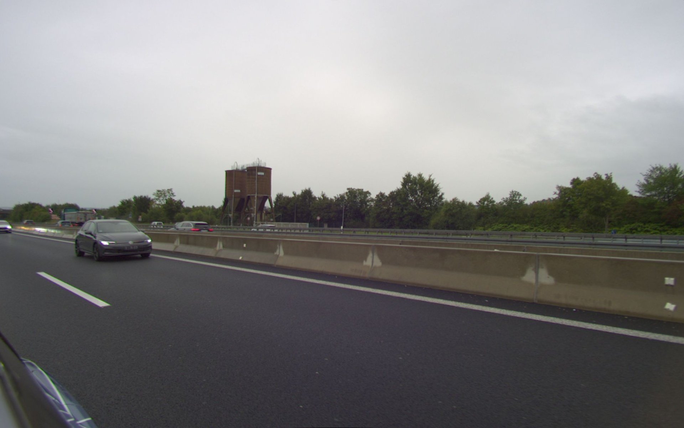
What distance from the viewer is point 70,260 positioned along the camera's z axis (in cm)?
1329

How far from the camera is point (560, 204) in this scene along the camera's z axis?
6525cm

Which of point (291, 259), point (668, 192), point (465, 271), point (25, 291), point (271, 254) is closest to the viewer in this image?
point (465, 271)

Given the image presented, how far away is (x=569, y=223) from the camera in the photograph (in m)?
64.5

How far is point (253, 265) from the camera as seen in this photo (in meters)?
11.2

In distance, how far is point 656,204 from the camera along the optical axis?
52617 millimetres

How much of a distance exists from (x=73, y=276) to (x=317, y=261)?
654 centimetres

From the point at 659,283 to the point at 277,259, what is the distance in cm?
859

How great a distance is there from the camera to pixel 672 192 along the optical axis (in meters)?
51.9

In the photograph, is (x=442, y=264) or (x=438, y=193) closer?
(x=442, y=264)

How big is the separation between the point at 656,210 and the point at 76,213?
97.5 metres

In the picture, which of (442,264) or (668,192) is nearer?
(442,264)

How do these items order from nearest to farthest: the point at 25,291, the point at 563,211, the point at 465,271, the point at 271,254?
the point at 465,271
the point at 25,291
the point at 271,254
the point at 563,211

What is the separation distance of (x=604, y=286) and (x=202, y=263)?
11054 millimetres

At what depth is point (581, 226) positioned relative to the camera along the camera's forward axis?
202ft

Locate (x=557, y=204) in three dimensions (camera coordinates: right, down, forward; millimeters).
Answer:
(41503, -1421, 66846)

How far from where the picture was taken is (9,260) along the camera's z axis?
45.4 feet

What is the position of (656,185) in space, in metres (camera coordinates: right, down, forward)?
(48.36, -4.04, 53.79)

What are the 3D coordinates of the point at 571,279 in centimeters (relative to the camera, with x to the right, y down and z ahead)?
(384, 106, 581)

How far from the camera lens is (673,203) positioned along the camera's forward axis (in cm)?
5435

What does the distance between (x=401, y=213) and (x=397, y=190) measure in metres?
4.67

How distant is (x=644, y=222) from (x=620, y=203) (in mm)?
19599

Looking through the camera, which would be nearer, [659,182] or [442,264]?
[442,264]
